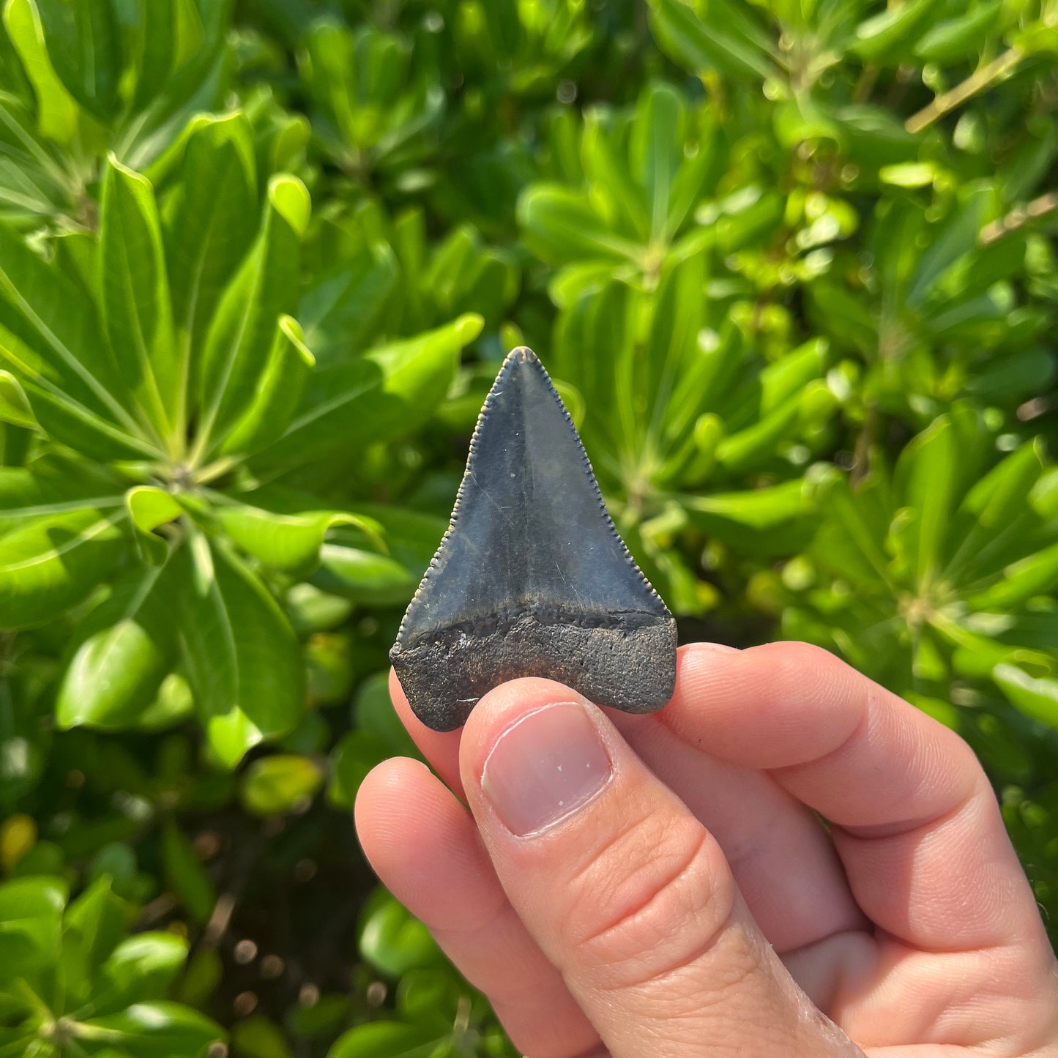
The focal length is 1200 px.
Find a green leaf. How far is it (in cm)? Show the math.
Pixel: (209, 225)
Edge pixels: (178, 419), (231, 114)
Apparent span = √((231 − 178)² + (419 − 114)²) = 310 px
True span ≈ 5.5 cm
Depth = focal length × true span / apparent span = 1200 × 5.5 / 310 = 21.3 cm
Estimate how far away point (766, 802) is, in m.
0.242
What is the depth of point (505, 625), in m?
0.190
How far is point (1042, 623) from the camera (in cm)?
25.4
